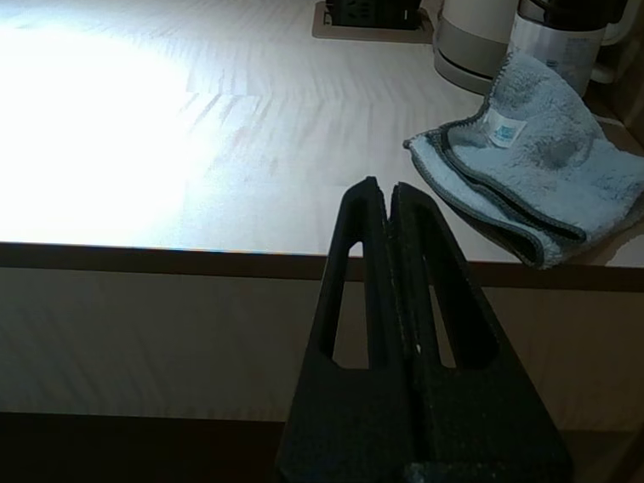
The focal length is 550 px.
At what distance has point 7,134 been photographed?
1.315ft

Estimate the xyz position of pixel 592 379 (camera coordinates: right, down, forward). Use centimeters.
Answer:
(19.0, 9.7, 37.6)

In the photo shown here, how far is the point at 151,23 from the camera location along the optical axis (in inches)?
23.03

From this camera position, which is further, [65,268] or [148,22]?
[148,22]

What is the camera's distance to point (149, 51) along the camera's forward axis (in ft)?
1.73

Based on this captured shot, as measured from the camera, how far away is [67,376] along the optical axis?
377 mm

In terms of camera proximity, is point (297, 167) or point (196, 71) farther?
point (196, 71)

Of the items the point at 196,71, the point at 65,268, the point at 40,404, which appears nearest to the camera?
the point at 65,268

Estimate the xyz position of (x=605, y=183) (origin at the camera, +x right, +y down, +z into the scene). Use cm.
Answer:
(17.6, -3.6, 32.9)

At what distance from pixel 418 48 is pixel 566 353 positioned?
1.156 ft

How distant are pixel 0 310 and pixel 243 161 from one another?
178 mm

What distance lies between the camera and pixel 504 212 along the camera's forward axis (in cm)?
32.4

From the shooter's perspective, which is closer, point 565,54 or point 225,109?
point 565,54

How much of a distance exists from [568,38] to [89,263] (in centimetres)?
33.5

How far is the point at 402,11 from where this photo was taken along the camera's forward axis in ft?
2.02

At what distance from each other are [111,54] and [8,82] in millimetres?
94

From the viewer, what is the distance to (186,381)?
379 millimetres

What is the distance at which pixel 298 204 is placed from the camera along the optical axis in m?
0.35

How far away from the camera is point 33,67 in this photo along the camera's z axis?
0.49 meters

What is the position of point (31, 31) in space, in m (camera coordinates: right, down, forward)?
(-0.290, -0.211, 0.552)

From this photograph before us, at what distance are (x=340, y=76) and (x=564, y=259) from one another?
286mm

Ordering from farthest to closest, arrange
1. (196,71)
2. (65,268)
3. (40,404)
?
1. (196,71)
2. (40,404)
3. (65,268)

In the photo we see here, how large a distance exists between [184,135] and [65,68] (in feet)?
0.54
